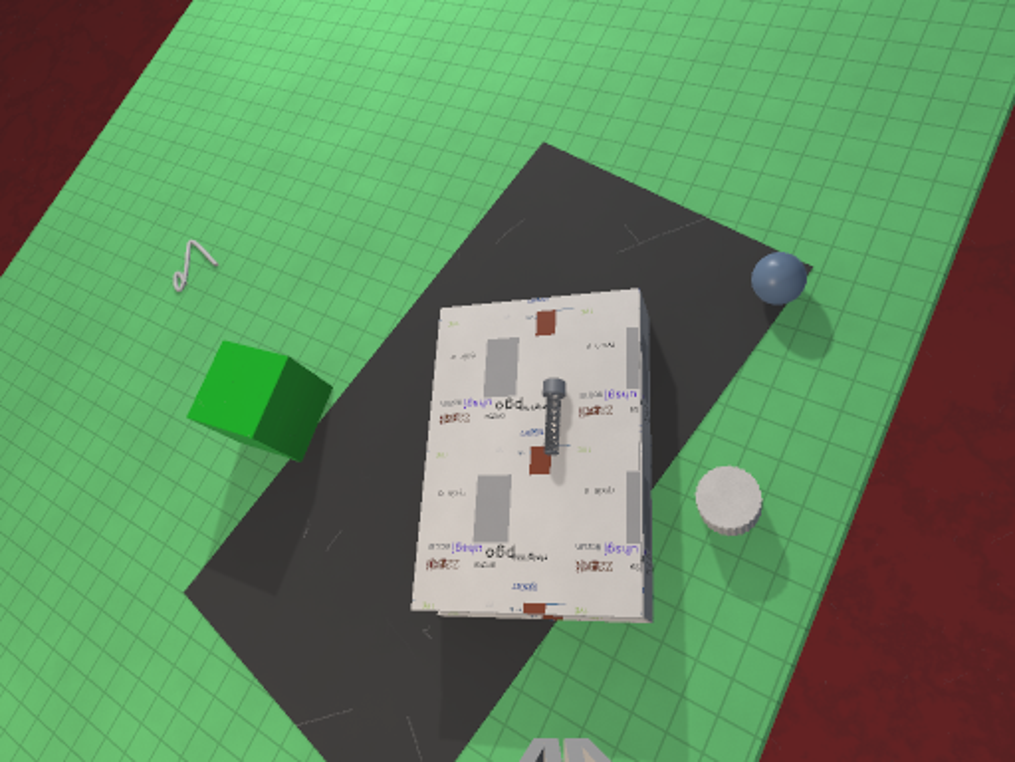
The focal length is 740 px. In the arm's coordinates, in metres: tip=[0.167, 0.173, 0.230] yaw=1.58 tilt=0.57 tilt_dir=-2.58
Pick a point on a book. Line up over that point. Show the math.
Book: at (530, 499)
Going straight down, the gripper lands at: (701, 708)
Error right in the image ≈ -0.074 m
Error up in the image ≈ 0.101 m
Image right, in the arm's axes = (cos(yaw), sin(yaw)) = (cos(1.58), sin(1.58)) = (-0.009, 1.000)
Image up, in the arm's axes = (-sin(yaw), cos(yaw)) = (-1.000, -0.009)
Move = error right × image right + error up × image up = -0.074 × (-0.009, 1.000) + 0.101 × (-1.000, -0.009) = (-0.100, -0.075) m
New position = tip + move = (0.167, 0.173) + (-0.100, -0.075) = (0.067, 0.098) m
Distance to move = √((-0.100)² + (-0.075)²) = 0.125 m
Lined up already (within 0.02 m)? 0.125 ≥ 0.02, so no
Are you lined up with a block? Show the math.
Block: at (260, 399)
Going straight down, the gripper lands at: (701, 708)
Error right in the image ≈ -0.235 m
Error up in the image ≈ 0.168 m
Image right, in the arm's axes = (cos(yaw), sin(yaw)) = (cos(1.58), sin(1.58)) = (-0.009, 1.000)
Image up, in the arm's axes = (-sin(yaw), cos(yaw)) = (-1.000, -0.009)
Move = error right × image right + error up × image up = -0.235 × (-0.009, 1.000) + 0.168 × (-1.000, -0.009) = (-0.166, -0.237) m
New position = tip + move = (0.167, 0.173) + (-0.166, -0.237) = (0.001, -0.064) m
Distance to move = √((-0.166)² + (-0.237)²) = 0.289 m
Lined up (within 0.02 m)? 0.289 ≥ 0.02, so no
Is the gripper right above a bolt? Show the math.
Bolt: at (552, 413)
Going straight down, the gripper lands at: (701, 708)
Error right in the image ≈ -0.059 m
Error up in the image ≈ 0.143 m
Image right, in the arm's axes = (cos(yaw), sin(yaw)) = (cos(1.58), sin(1.58)) = (-0.009, 1.000)
Image up, in the arm's axes = (-sin(yaw), cos(yaw)) = (-1.000, -0.009)
Move = error right × image right + error up × image up = -0.059 × (-0.009, 1.000) + 0.143 × (-1.000, -0.009) = (-0.142, -0.060) m
New position = tip + move = (0.167, 0.173) + (-0.142, -0.060) = (0.025, 0.113) m
Distance to move = √((-0.142)² + (-0.060)²) = 0.154 m
Lined up (within 0.02 m)? 0.154 ≥ 0.02, so no
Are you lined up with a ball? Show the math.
Ball: at (780, 278)
Going straight down, the gripper lands at: (701, 708)
Error right in the image ≈ 0.064 m
Error up in the image ≈ 0.211 m
Image right, in the arm's axes = (cos(yaw), sin(yaw)) = (cos(1.58), sin(1.58)) = (-0.009, 1.000)
Image up, in the arm's axes = (-sin(yaw), cos(yaw)) = (-1.000, -0.009)
Move = error right × image right + error up × image up = 0.064 × (-0.009, 1.000) + 0.211 × (-1.000, -0.009) = (-0.212, 0.062) m
New position = tip + move = (0.167, 0.173) + (-0.212, 0.062) = (-0.045, 0.235) m
Distance to move = √((-0.212)² + 0.062²) = 0.221 m
Lined up (within 0.02 m)? 0.221 ≥ 0.02, so no
